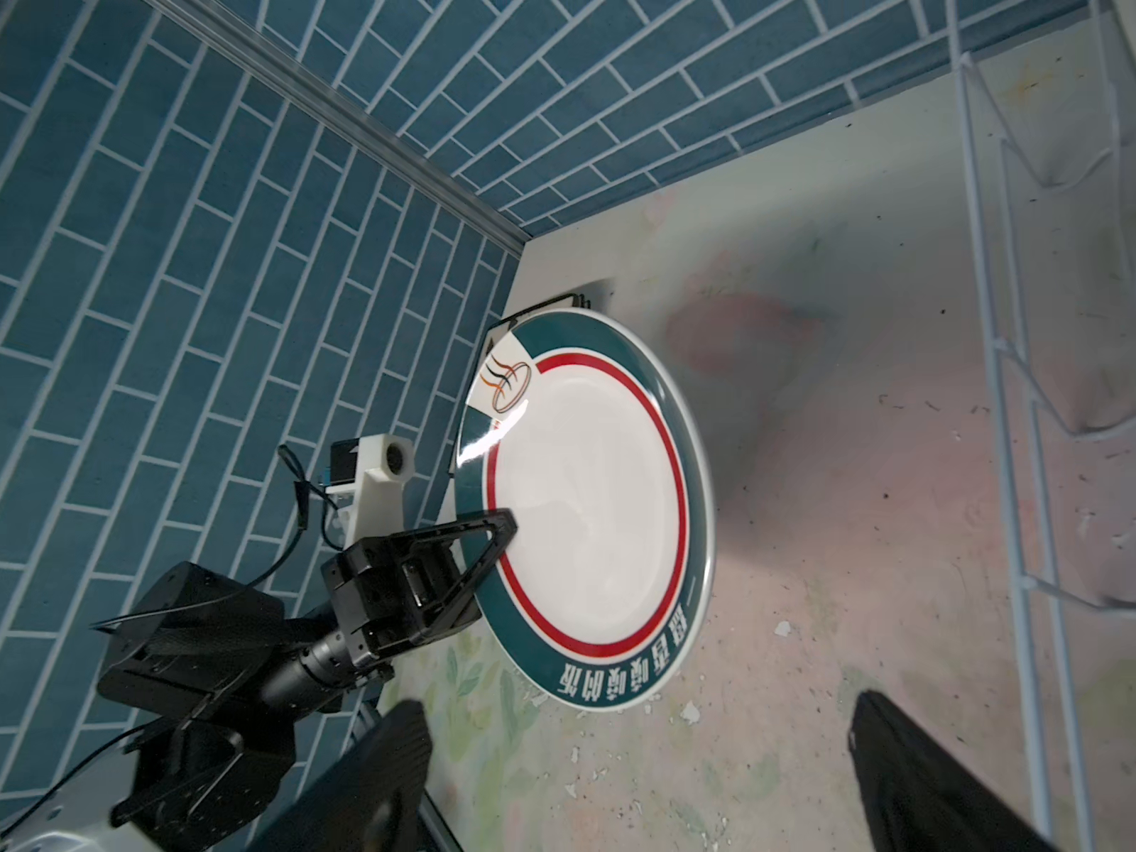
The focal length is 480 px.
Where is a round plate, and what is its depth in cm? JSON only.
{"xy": [580, 451], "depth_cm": 27.9}
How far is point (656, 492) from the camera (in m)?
0.243
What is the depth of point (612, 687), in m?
0.238
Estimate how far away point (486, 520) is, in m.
0.310
